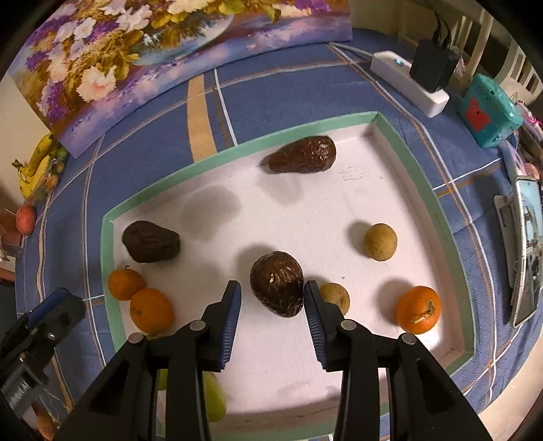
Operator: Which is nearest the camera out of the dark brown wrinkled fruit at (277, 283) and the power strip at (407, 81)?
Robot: the dark brown wrinkled fruit
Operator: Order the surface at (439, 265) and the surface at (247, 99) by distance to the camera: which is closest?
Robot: the surface at (439, 265)
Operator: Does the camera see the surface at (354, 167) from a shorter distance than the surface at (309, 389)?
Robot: nope
